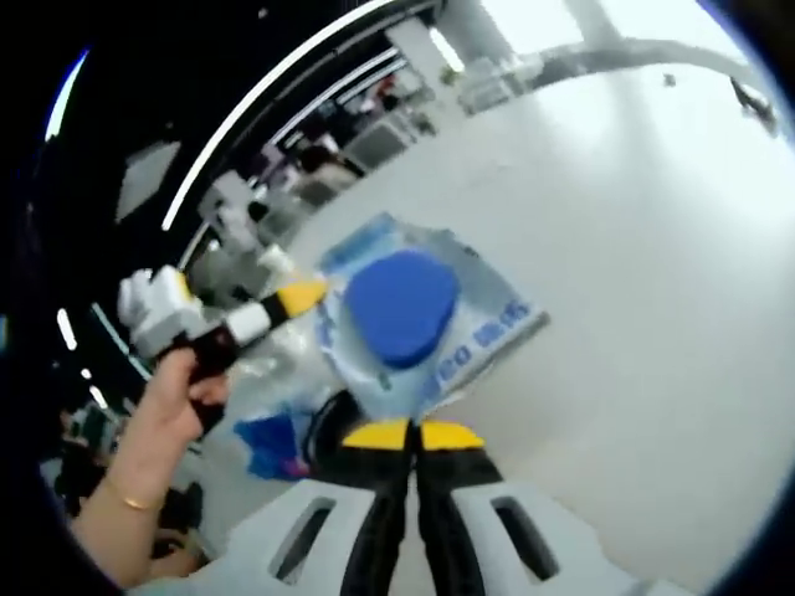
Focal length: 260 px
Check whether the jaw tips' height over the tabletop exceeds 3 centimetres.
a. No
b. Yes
b.
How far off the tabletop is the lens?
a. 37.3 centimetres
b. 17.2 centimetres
b.
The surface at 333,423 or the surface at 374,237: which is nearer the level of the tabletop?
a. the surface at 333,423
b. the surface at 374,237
a.
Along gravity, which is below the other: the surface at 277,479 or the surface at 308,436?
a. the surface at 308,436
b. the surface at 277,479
b.
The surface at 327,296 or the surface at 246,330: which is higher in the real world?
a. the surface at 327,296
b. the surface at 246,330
b.
